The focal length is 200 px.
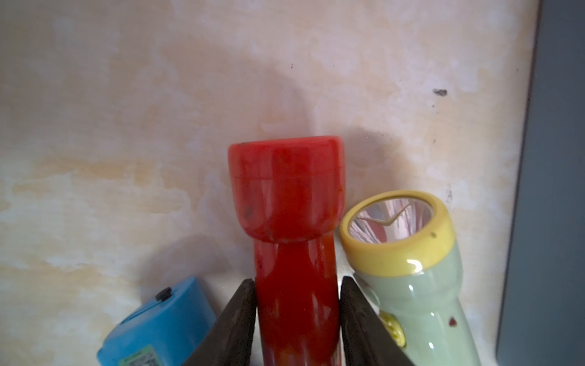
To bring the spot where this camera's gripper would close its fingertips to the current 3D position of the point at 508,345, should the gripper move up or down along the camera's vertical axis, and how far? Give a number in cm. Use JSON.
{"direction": "down", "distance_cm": 4.6}

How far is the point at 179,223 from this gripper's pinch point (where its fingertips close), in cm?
6.4

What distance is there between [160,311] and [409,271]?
0.097m

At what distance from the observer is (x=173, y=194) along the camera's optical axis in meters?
0.098

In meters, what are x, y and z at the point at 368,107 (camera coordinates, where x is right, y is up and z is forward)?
(0.038, 0.033, 0.104)

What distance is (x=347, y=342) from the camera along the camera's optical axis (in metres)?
0.079

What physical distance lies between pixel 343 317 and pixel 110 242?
0.111 m

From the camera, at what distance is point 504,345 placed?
127 millimetres

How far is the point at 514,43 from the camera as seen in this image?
109mm

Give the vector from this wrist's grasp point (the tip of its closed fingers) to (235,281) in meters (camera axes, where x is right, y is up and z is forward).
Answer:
(-0.031, -0.001, 0.011)

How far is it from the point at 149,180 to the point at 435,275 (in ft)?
0.413

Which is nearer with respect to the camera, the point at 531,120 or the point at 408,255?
the point at 408,255

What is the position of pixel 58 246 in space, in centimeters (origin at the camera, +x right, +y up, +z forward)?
(-11.0, -3.0, 9.5)

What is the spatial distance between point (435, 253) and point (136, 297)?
136mm

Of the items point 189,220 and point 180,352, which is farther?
point 189,220

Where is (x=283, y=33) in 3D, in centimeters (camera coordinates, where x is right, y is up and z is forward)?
(-0.5, 6.3, 9.6)

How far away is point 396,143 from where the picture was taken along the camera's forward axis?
108mm

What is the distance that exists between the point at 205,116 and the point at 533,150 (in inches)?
6.85

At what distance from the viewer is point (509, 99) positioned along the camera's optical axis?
0.112 meters

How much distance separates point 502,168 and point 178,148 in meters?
0.175

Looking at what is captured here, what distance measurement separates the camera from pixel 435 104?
4.26 inches

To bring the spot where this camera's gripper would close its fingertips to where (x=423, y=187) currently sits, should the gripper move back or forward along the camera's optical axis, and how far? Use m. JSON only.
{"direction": "forward", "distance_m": 0.017}

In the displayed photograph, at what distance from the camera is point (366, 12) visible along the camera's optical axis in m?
0.099

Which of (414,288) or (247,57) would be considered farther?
(247,57)

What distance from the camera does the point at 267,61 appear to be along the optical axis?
9.7cm
